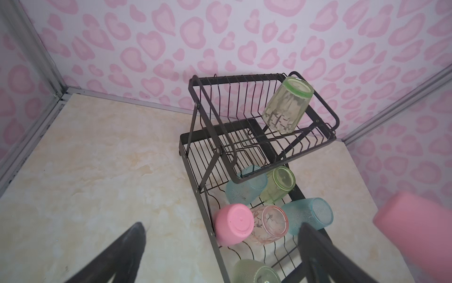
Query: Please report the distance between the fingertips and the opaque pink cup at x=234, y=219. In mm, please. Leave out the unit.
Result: 234
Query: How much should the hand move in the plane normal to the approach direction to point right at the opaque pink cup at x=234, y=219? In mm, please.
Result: right 27, down 179
